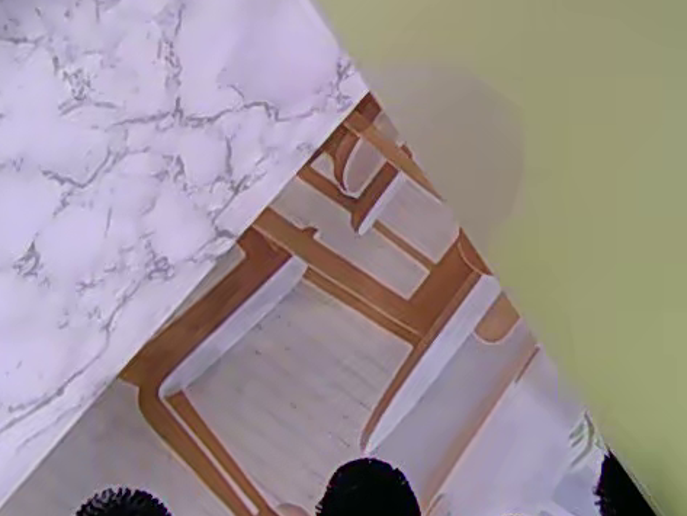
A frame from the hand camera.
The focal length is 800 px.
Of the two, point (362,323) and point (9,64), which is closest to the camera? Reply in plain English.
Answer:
Point (9,64) is closer to the camera.
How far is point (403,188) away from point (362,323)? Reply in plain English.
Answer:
~4.2 inches
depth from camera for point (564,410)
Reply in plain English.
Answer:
It's roughly 22.0 inches from the lens.
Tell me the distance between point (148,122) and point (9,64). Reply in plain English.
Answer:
roughly 3.0 inches
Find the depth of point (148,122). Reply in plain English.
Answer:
Roughly 11.8 inches.
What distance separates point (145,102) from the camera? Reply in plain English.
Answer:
It's about 11.4 inches away.
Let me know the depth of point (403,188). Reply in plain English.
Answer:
Approximately 23.8 inches.
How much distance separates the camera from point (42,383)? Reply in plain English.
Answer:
14.7 inches.
